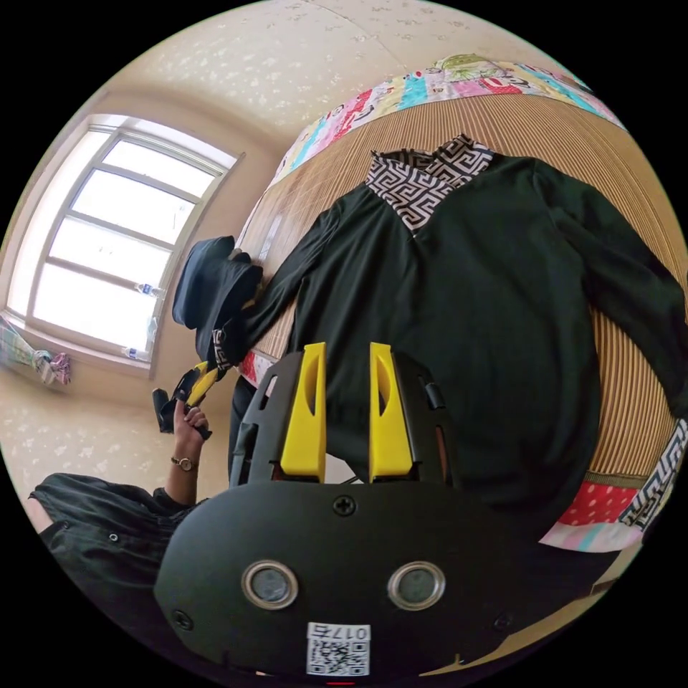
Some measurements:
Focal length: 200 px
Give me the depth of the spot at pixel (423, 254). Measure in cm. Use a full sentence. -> Measured from the camera, the spot at pixel (423, 254) is 27 cm away.
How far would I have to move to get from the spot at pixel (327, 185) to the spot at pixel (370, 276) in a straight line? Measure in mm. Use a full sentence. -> The estimated distance from the spot at pixel (370, 276) to the spot at pixel (327, 185) is 491 mm.
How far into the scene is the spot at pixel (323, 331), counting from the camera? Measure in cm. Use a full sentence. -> The camera is separated from the spot at pixel (323, 331) by 38 cm.
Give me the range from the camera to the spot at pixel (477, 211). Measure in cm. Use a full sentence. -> Seen from the camera, the spot at pixel (477, 211) lies at a depth of 21 cm.
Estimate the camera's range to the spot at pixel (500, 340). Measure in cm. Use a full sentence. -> Measured from the camera, the spot at pixel (500, 340) is 19 cm away.
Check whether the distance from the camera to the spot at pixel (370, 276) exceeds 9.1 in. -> yes
